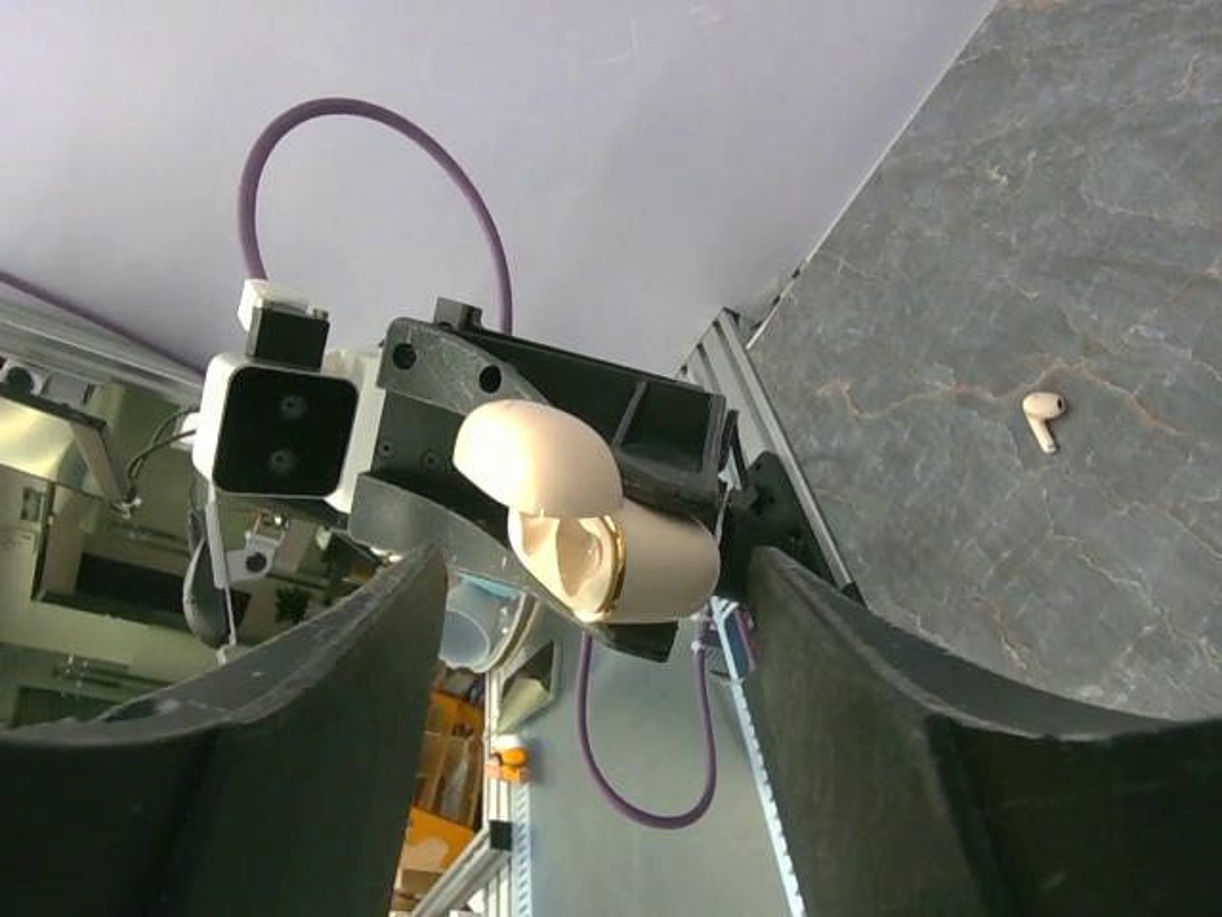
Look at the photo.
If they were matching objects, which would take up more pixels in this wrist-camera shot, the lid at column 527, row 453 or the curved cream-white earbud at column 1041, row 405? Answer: the lid
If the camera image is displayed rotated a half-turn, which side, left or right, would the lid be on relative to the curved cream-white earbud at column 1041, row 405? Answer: right
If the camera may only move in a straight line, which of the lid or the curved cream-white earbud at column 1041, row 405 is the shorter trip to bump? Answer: the lid
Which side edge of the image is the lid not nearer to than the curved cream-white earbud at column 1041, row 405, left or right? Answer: right
